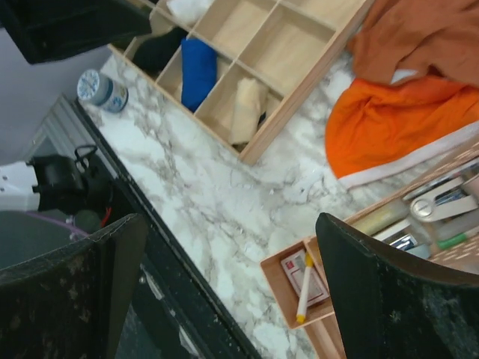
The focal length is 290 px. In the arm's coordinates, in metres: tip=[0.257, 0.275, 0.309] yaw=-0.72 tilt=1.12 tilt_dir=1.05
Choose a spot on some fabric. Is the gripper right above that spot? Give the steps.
Fabric: at (385, 129)
Spot straight below the gripper: (319, 234)
Gap right in the image ≈ 0.098 m
Gap up in the image ≈ 0.134 m
Image right, in the arm's axes = (cos(yaw), sin(yaw)) = (cos(-0.72), sin(-0.72)) = (0.752, -0.659)
Image up, in the arm's axes = (-sin(yaw), cos(yaw)) = (0.659, 0.752)
Move = gap right · image right + gap up · image up = 0.098 · (0.752, -0.659) + 0.134 · (0.659, 0.752) = (0.162, 0.036) m
Target = tip + move = (0.257, 0.275) + (0.162, 0.036) = (0.419, 0.311) m
Distance to move = √(0.162² + 0.036²) = 0.166 m
Lined up (within 0.02 m)? 0.166 ≥ 0.02, so no
